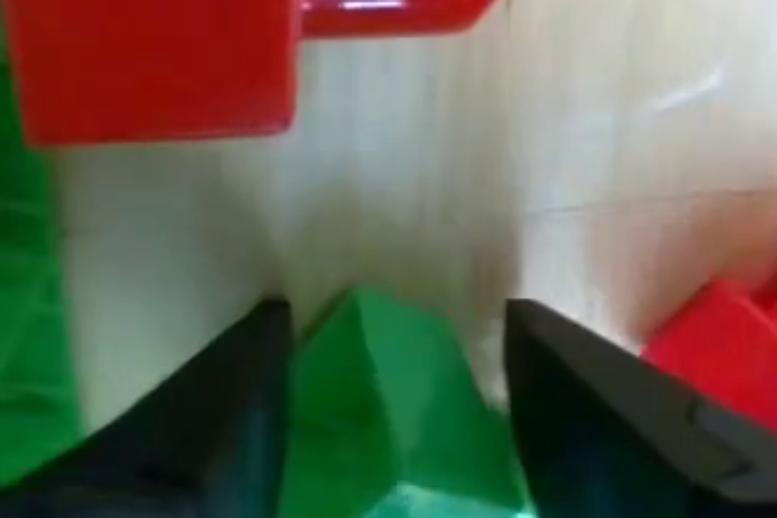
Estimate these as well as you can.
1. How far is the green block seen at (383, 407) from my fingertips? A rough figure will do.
1 inch
